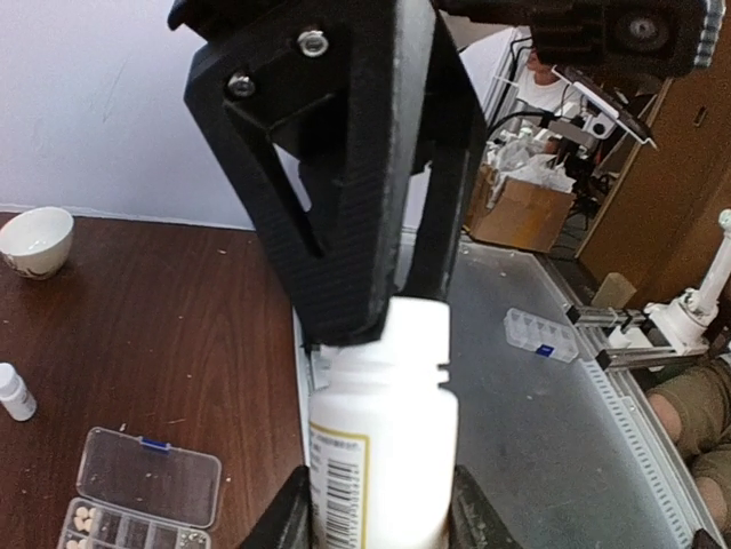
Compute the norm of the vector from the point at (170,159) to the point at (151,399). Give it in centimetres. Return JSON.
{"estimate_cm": 40.6}
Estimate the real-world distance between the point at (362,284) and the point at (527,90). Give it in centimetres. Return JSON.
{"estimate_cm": 67.0}
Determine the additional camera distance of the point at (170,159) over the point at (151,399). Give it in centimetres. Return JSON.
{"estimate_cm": 21.6}
